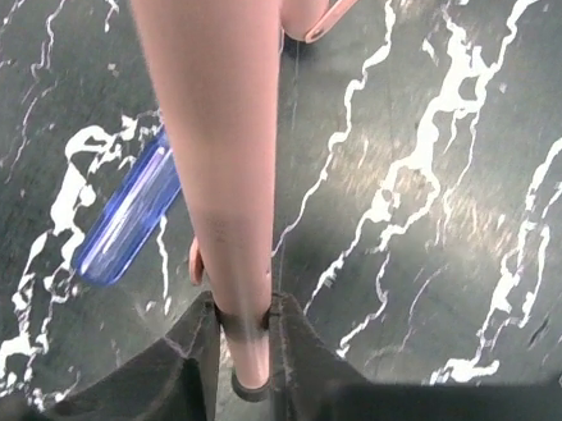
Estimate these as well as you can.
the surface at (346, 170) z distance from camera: 24.9 centimeters
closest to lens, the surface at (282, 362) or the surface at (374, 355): the surface at (282, 362)
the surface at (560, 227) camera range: 24.4 centimeters
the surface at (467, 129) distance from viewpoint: 24.7 centimeters
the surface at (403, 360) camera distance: 24.6 centimeters
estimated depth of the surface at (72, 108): 25.5 centimeters
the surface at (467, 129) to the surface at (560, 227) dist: 5.9 centimeters
